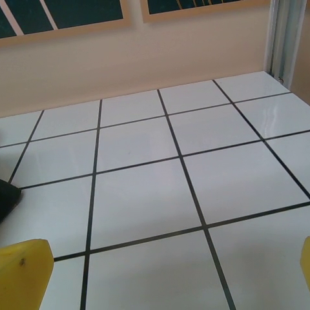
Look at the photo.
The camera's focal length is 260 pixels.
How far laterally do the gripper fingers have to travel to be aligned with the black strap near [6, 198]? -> 173 mm left
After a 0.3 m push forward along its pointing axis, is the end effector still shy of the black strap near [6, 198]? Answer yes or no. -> no
